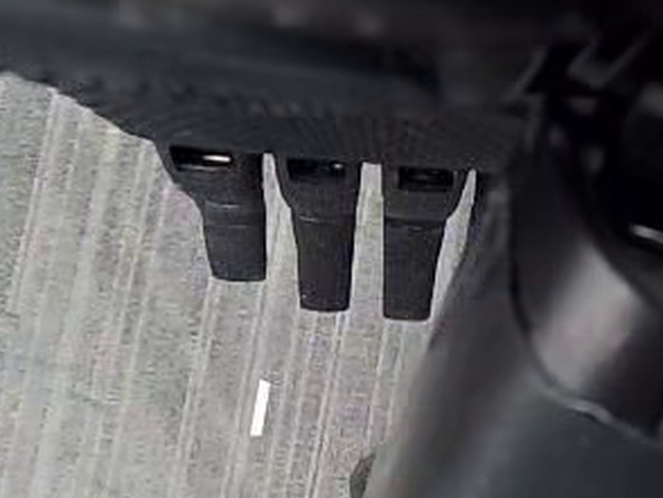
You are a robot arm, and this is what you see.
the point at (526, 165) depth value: 55 mm
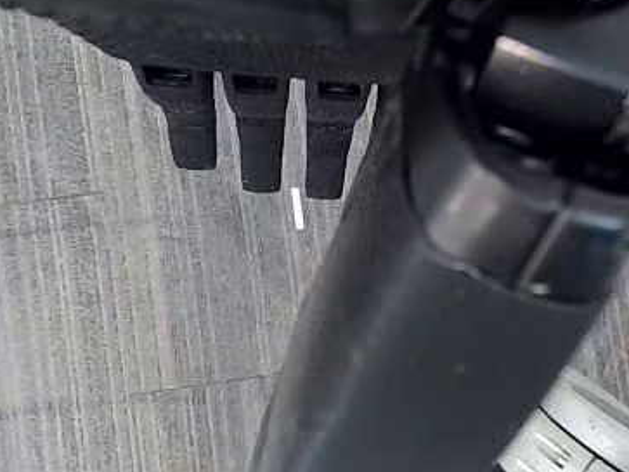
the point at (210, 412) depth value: 644 mm
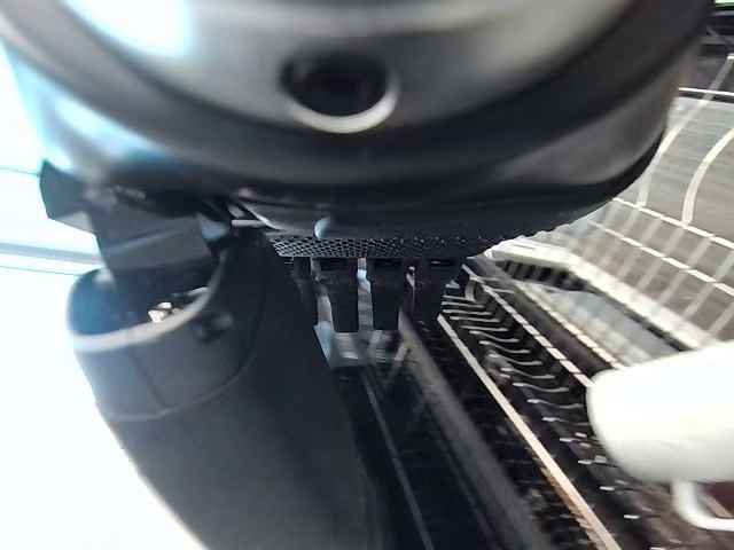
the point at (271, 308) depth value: 64 mm
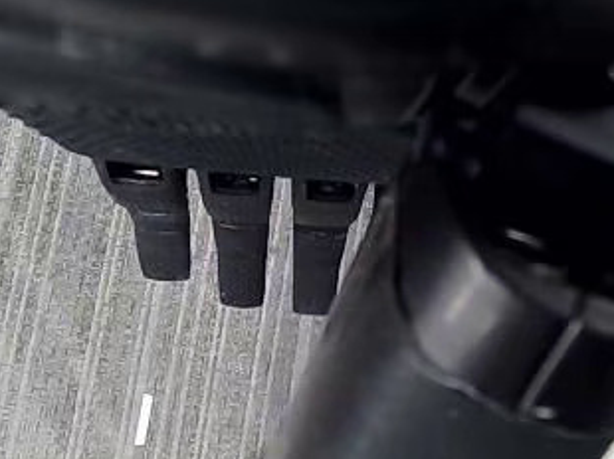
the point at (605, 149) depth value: 52 mm
